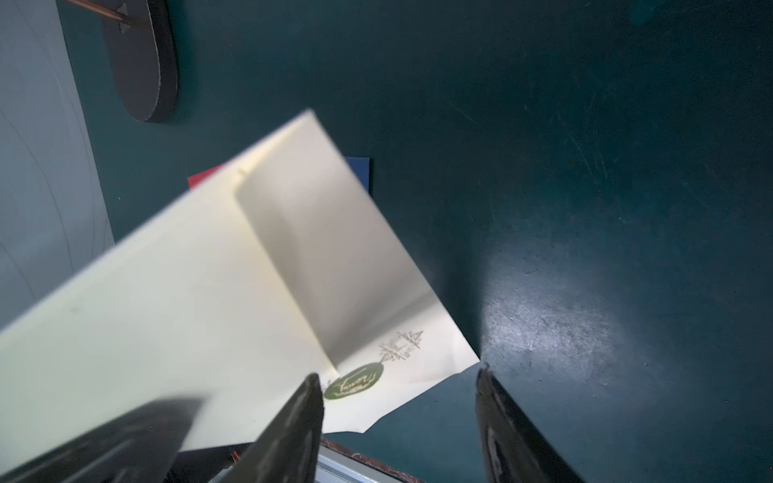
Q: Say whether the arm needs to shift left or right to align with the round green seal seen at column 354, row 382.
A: left
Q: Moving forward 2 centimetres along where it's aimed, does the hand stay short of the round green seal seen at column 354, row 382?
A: yes
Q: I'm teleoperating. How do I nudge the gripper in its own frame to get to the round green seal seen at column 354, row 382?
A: left: 2.1 centimetres, then down: 3.6 centimetres, then forward: 3.0 centimetres
